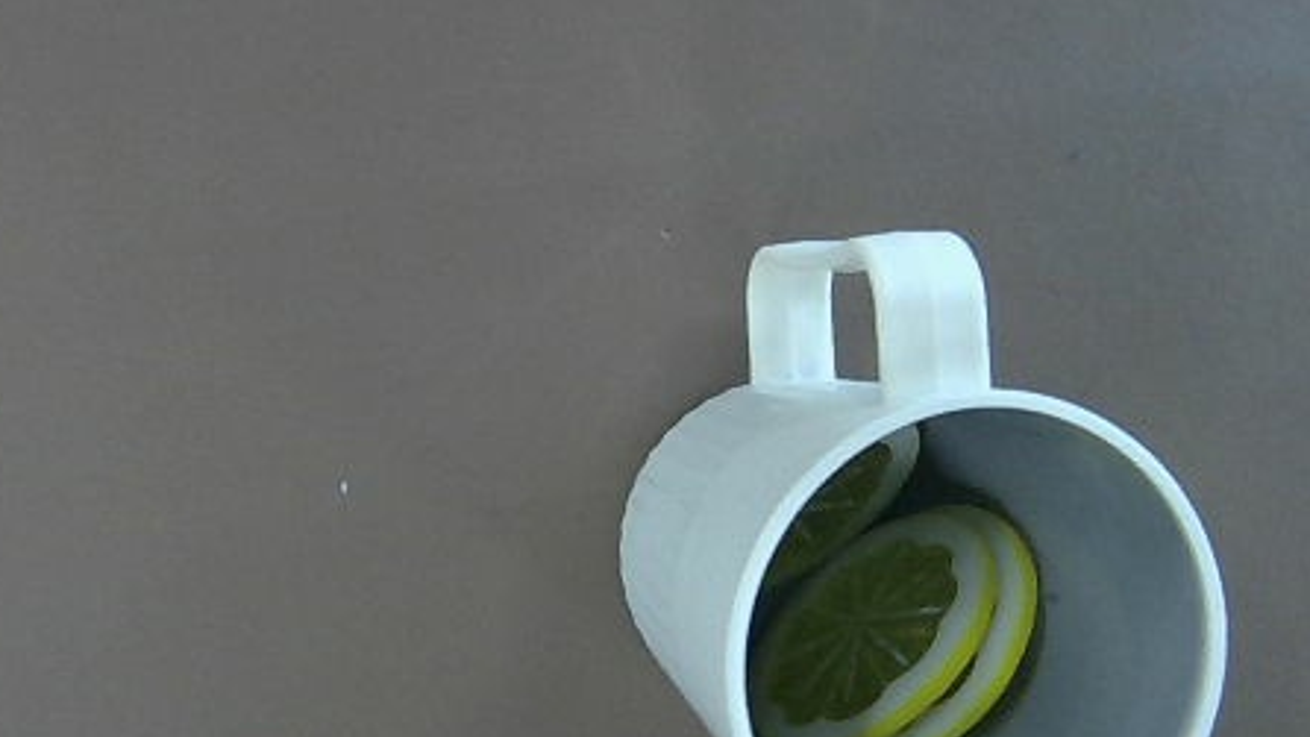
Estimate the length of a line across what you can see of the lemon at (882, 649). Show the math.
Physical span ~ 3.4 cm
Edges: (816, 576), (930, 702)
Span in the image = sqrt((930 - 816)**2 + (702 - 576)**2) = 170 px
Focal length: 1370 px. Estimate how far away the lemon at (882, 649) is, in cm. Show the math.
Distance from the camera = focal length * physical span / span in the image = 1370 * 3.4 / 170 = 27.4 cm
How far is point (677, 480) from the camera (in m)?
0.275
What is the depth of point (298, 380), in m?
0.299
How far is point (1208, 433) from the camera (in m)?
0.320
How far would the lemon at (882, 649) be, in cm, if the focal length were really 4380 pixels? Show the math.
Distance from the camera = focal length * physical span / span in the image = 4380 * 3.4 / 170 = 87.6 cm
